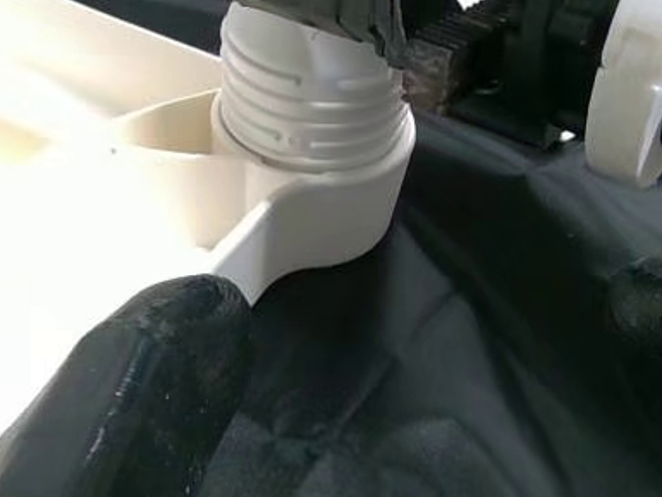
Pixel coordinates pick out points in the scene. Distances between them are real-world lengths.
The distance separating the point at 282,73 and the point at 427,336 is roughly 83 millimetres.
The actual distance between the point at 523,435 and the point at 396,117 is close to 86 millimetres.
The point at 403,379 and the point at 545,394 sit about 39 millimetres from each other.
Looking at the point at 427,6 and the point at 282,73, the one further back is the point at 282,73.
